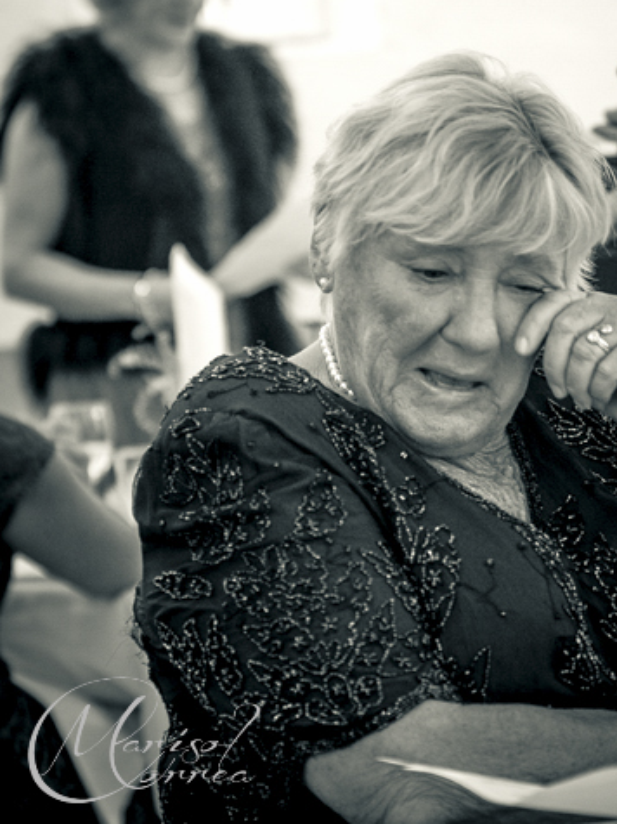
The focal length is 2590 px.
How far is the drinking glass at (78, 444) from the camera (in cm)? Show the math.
Edge pixels: (97, 400), (97, 491)
Physical size ~ 8.5 cm
Apparent size = 491 - 400 = 91 px
Distance from the camera = focal length * physical size / apparent size = 2590 * 8.5 / 91 = 241.9 cm
